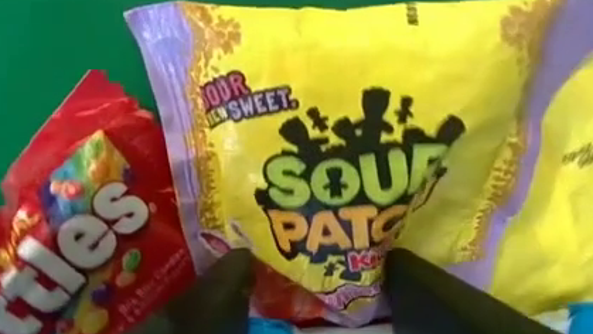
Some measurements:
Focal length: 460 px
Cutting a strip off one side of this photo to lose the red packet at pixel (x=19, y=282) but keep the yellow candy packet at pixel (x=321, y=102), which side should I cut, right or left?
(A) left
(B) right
A

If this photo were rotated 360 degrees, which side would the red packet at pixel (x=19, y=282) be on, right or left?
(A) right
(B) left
B

